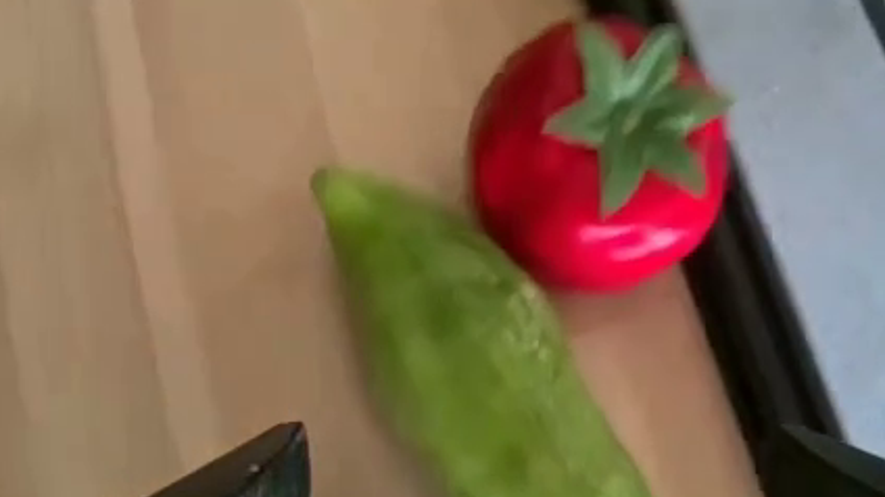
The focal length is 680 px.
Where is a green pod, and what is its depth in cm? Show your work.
Position in the image: (479, 387)
Endpoints: (405, 437), (566, 349)
Size in the image = sqrt((566 - 405)**2 + (437 - 349)**2) = 183 px
Real size ~ 4.4 cm
Depth = focal length * real size / size in the image = 680 * 4.4 / 183 = 16.3 cm
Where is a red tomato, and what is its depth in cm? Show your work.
Position in the image: (589, 251)
Endpoints: (599, 21), (599, 289)
Size in the image = 289 - 21 = 268 px
Real size ~ 6.3 cm
Depth = focal length * real size / size in the image = 680 * 6.3 / 268 = 16.0 cm
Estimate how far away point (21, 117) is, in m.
0.188
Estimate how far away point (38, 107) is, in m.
0.190
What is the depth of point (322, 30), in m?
0.214
